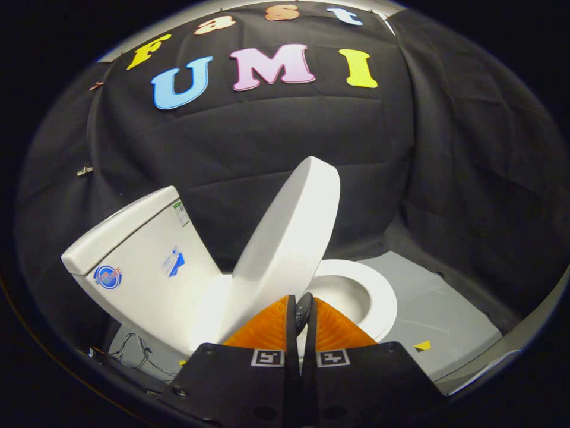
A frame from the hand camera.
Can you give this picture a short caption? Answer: Gripper facing a white toilet
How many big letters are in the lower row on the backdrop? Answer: Three
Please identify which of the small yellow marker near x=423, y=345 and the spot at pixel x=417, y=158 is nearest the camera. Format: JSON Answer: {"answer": "small yellow marker near x=423, y=345"}
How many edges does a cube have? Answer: Twelve
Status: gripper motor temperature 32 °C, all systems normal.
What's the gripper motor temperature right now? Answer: 32 °C
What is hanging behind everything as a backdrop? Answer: Black fabric
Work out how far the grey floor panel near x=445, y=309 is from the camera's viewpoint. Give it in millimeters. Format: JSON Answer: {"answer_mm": 447}
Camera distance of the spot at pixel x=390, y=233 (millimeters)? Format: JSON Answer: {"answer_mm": 1009}
